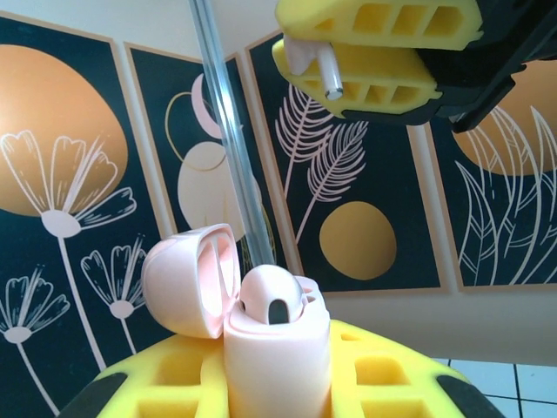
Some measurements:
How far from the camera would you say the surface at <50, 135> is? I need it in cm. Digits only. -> 53.0
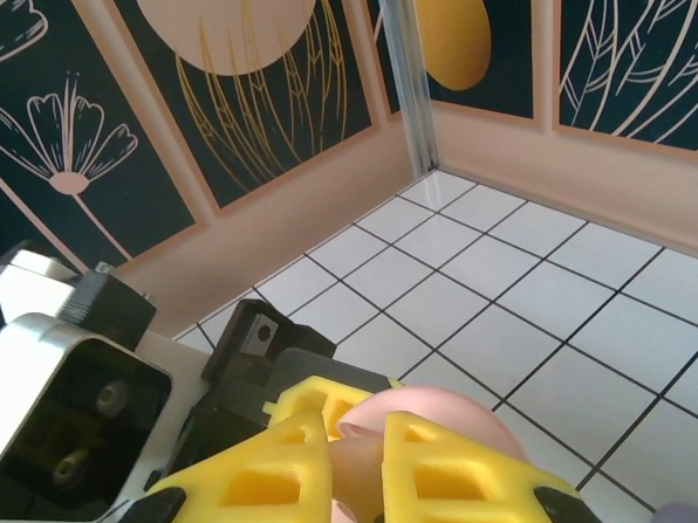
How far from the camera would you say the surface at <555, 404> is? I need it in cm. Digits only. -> 45.1
